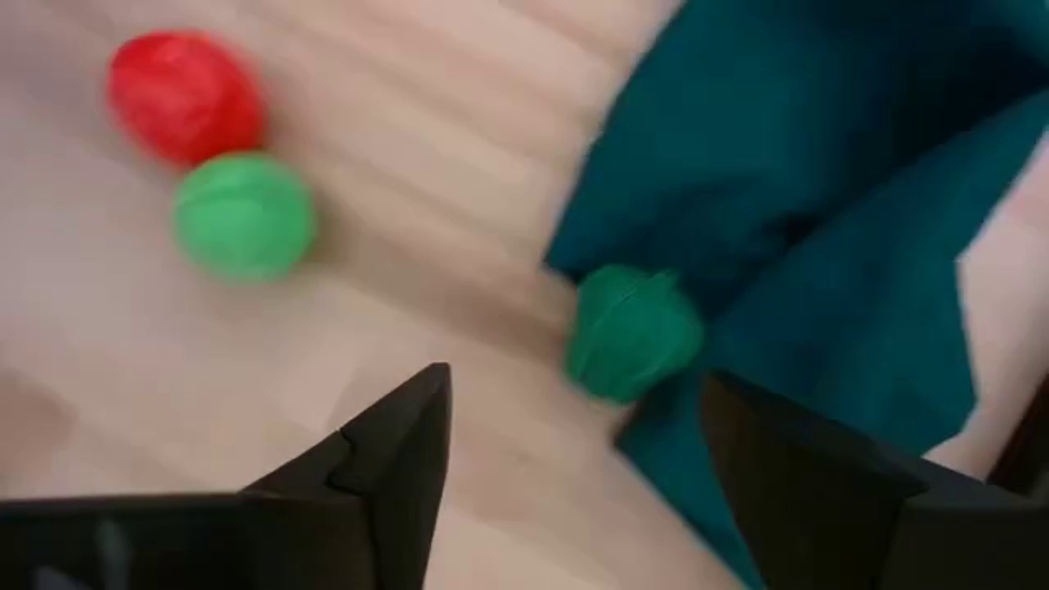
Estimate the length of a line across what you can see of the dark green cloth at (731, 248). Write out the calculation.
Real span ≈ 15.6 cm
Edge pixels: (569, 206), (959, 309)
Apparent span = √((959 − 569)² + (309 − 206)²) = 403 px
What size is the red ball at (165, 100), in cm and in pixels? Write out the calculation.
Real span ≈ 5.1 cm
Edge pixels: (116, 114), (247, 78)
Apparent span = √((247 − 116)² + (114 − 78)²) = 136 px
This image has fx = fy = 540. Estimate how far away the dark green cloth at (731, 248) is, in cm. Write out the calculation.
Distance = focal length × real span ÷ apparent span = 540 × 15.6 ÷ 403 = 20.9 cm
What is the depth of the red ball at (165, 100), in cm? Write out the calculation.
Distance = focal length × real span ÷ apparent span = 540 × 5.1 ÷ 136 = 20.2 cm
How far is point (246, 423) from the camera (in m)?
0.244
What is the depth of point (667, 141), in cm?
20.9
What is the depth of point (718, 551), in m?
0.232
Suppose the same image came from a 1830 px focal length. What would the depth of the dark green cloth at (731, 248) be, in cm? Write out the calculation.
Distance = focal length × real span ÷ apparent span = 1830 × 15.6 ÷ 403 = 70.8 cm
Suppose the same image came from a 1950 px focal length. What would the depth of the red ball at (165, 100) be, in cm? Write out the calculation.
Distance = focal length × real span ÷ apparent span = 1950 × 5.1 ÷ 136 = 73.1 cm
